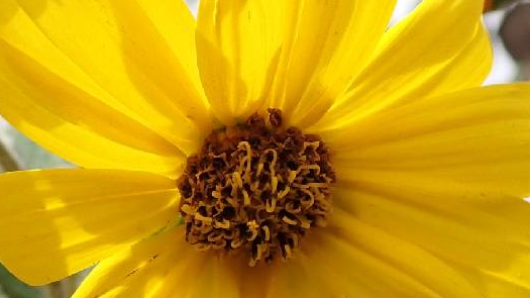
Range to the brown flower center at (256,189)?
Roughly 0.148 m.
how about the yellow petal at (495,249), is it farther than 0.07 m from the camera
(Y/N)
Y.
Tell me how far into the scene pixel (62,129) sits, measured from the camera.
Roughly 0.139 m.
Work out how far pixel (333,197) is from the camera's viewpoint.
Roughly 0.157 m.
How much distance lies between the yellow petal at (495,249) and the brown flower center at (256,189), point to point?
Roughly 0.025 m.
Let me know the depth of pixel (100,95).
Roughly 0.143 m.
